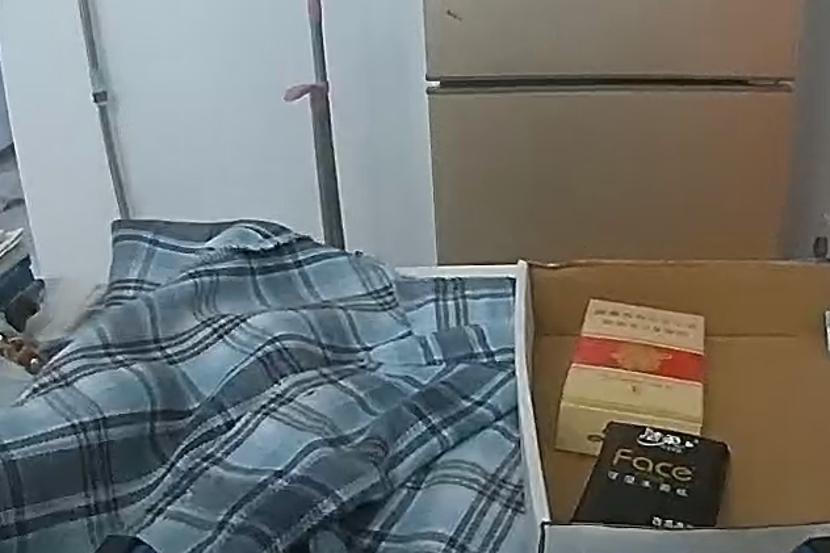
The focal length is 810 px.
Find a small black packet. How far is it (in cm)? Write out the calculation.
Pixel: (653, 476)
Opposite edges: (593, 471), (723, 490)
Span in the image = √((723 − 593)² + (490 − 471)²) = 131 px
Physical span ≈ 4.6 cm
Distance from the camera = focal length × physical span ÷ span in the image = 810 × 4.6 ÷ 131 = 28.4 cm
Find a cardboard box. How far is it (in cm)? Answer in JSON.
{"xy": [799, 423], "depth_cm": 33.1}
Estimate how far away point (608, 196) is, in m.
1.13
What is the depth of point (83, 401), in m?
0.28
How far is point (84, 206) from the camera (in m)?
1.64
